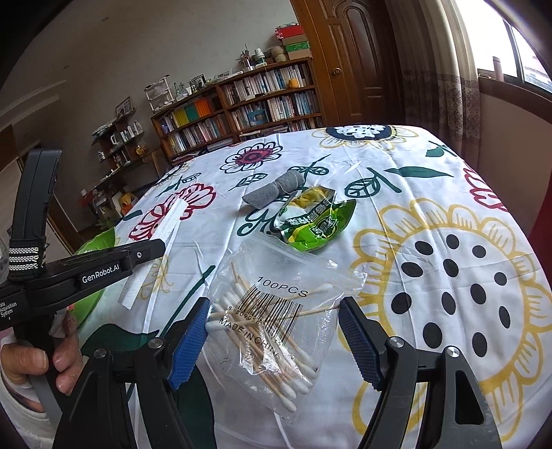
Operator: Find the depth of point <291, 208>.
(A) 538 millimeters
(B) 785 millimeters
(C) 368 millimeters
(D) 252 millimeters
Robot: (D) 252 millimeters
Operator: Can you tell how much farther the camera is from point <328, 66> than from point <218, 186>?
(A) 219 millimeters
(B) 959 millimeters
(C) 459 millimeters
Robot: (B) 959 millimeters
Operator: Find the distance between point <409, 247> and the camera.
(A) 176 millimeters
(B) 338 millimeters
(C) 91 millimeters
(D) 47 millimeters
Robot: (A) 176 millimeters
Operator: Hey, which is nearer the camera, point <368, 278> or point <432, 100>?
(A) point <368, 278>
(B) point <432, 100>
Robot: (A) point <368, 278>
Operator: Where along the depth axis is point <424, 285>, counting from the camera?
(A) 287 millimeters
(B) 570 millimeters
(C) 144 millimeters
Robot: (C) 144 millimeters
